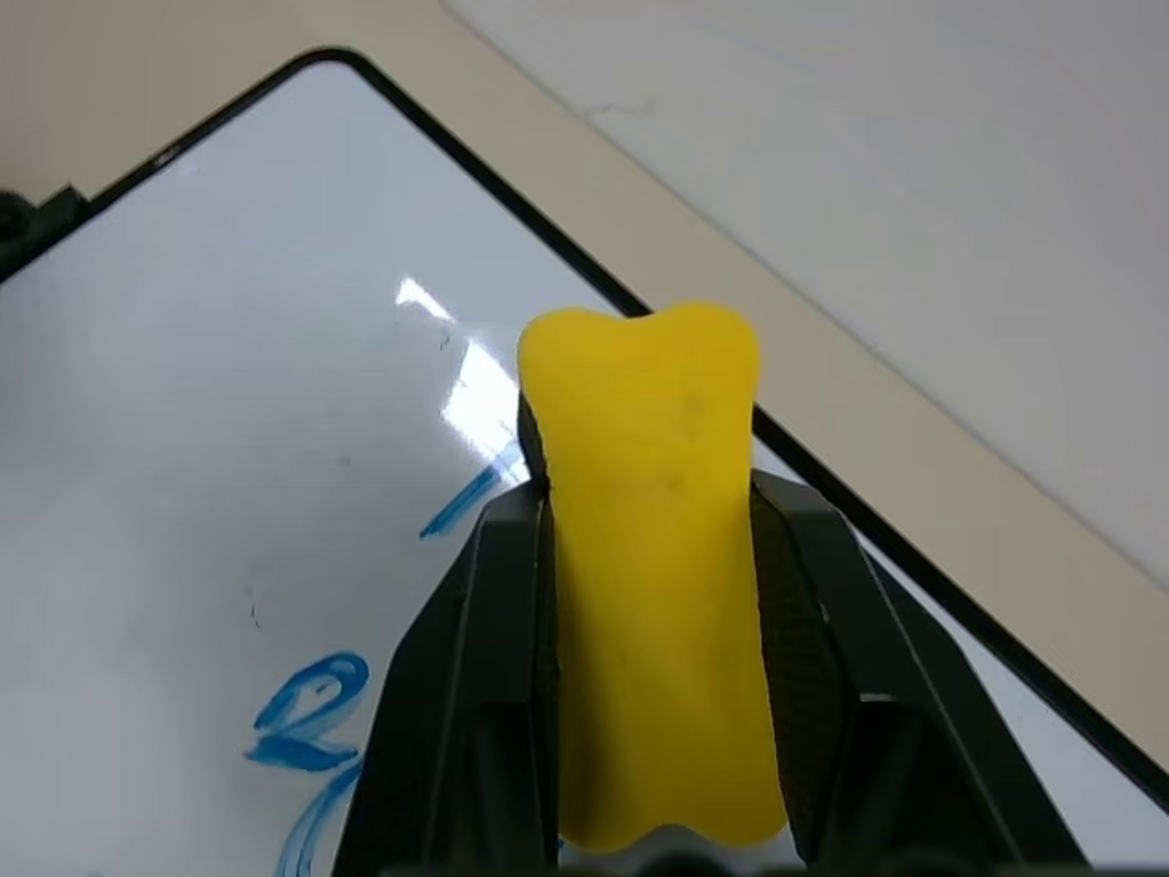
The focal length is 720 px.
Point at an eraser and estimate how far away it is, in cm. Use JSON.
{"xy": [656, 550], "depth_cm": 8.6}
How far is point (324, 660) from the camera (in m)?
0.12
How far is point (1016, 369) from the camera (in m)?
0.13
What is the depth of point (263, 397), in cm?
14.0
